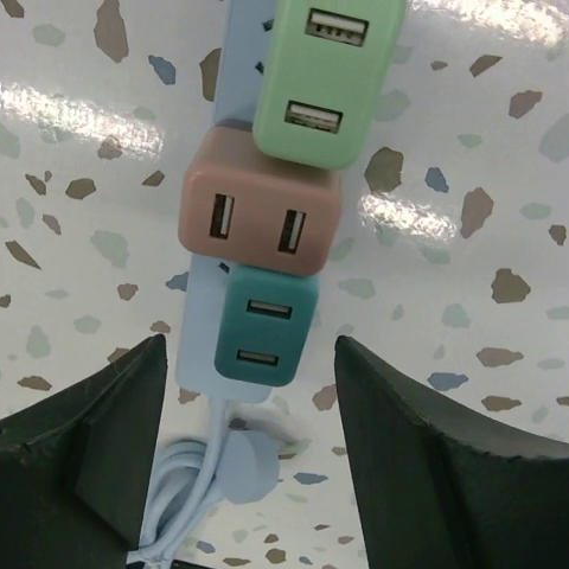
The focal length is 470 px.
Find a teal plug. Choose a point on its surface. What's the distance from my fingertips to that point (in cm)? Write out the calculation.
Where the fingertips would meet: at (249, 348), depth ~ 14.9 cm
Teal plug: at (269, 308), depth ~ 13.2 cm
Forward = object depth - fingertip depth = 13.2 - 14.9 = -1.7 cm
Right of the fingertips ~ 0.6 cm
Down from the fingertips ~ -1.3 cm
Straight-line distance = sqrt(forward**2 + right**2 + down**2) = sqrt((-1.7)**2 + 0.6**2 + (-1.3)**2) = 2.2 cm
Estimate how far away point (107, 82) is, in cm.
17.1
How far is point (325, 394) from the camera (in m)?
0.24
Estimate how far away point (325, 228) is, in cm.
11.5
